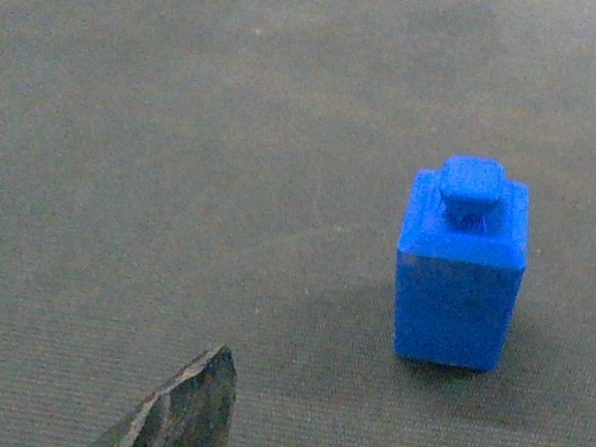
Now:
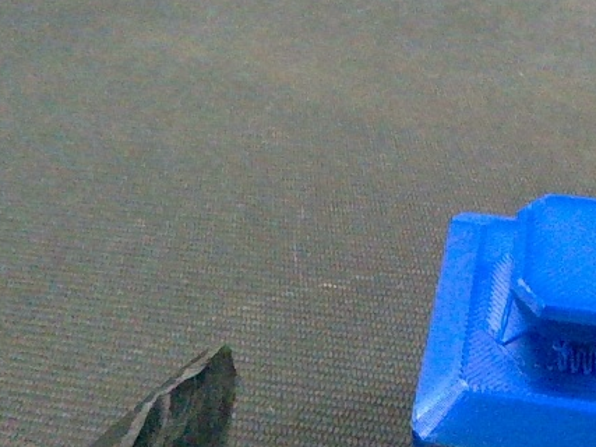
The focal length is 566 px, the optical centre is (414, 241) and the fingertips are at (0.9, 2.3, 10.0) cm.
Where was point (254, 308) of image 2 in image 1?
[291, 239]
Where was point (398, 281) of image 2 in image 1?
[382, 228]
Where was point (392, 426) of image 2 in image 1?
[378, 301]
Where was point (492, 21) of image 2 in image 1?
[448, 69]
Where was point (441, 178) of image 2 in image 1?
[411, 168]
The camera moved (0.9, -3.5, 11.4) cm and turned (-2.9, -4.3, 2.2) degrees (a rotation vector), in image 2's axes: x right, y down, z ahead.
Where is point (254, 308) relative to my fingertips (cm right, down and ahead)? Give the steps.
Same point in image 1: (291, 239)
Lens distortion: small
Corrected for the turn = (291, 239) rotated by (2.9, 4.3, -2.2) degrees = (334, 214)
Disparity in y = 214 - 308 = -94 px
Pixels from centre = 214 - 241 = -27 px
Depth = (focal length · move down - pixels from centre · move ahead) / disparity = (566 · (-3.5) - (-27) · 11.4) / (-94) = (-1981 - (-307.8)) / (-94) = -1673.2 / (-94) = 17.8 cm
Right of the camera = (x - centre x) · depth / focal length = (254 - 414) · 17.8 / 566 = -5.0 cm
Down from the camera = (y - centre y) · depth / focal length = (308 - 241) · 17.8 / 566 = 2.1 cm
Offset = (right, down, depth) - fingertips = (-5.0, 2.1, 17.8) - (0.9, 2.3, 10.0) = (-5.9, -0.2, 7.8) cm
If I closed now, would that point be between the fingertips? no
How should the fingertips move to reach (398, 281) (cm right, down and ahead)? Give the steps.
Same point in image 1: (382, 228)
Lens distortion: small
Corrected for the turn = (382, 228) rotated by (2.9, 4.3, -2.2) degrees = (423, 200)
Disparity in y = 200 - 281 = -81 px
Pixels from centre = 200 - 241 = -41 px
Depth = (focal length · move down - pixels from centre · move ahead) / disparity = (566 · (-3.5) - (-41) · 11.4) / (-81) = (-1981 - (-467.4)) / (-81) = -1513.6 / (-81) = 18.7 cm
Right of the camera = (x - centre x) · depth / focal length = (398 - 414) · 18.7 / 566 = -0.5 cm
Down from the camera = (y - centre y) · depth / focal length = (281 - 241) · 18.7 / 566 = 1.3 cm
Offset = (right, down, depth) - fingertips = (-0.5, 1.3, 18.7) - (0.9, 2.3, 10.0) = (-1.4, -1.0, 8.7) cm
If I closed now, would that point be between the fingertips? no
